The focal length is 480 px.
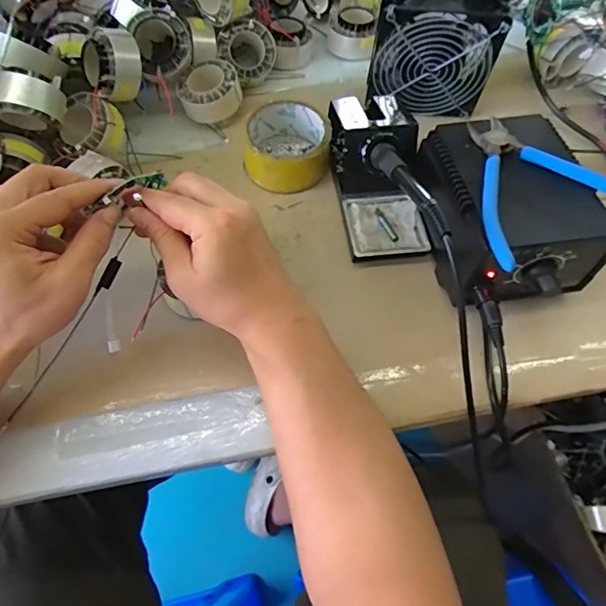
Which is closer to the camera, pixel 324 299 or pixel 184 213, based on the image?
pixel 184 213

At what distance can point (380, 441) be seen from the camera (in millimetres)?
329

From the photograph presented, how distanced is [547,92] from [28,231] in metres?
0.55

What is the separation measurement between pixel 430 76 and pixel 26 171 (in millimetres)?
396

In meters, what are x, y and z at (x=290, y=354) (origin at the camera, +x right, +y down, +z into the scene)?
(-0.009, 0.034, 0.324)

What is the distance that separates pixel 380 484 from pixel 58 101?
0.41 meters

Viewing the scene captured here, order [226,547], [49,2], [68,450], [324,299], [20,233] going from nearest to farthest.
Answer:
1. [20,233]
2. [68,450]
3. [324,299]
4. [49,2]
5. [226,547]

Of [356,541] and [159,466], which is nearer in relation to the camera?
[356,541]

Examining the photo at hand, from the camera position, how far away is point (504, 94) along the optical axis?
548 millimetres

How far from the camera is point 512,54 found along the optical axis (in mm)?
556

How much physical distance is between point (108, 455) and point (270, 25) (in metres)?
0.50

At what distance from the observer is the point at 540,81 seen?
21.22 inches

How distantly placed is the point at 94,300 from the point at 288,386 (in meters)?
0.17

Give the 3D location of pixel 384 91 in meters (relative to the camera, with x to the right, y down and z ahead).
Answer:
(0.087, -0.228, 0.508)

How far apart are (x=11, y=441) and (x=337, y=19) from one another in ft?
1.89

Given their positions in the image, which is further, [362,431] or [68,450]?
[68,450]

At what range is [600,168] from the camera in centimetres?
51.4

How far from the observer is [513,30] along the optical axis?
55.1 centimetres

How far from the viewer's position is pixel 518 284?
1.325 ft

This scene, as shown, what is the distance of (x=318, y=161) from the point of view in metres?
0.45

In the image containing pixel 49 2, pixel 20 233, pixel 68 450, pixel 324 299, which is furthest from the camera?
pixel 49 2

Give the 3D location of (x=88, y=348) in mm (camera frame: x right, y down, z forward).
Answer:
(-171, 36, 374)

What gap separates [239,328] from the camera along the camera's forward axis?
12.83 inches
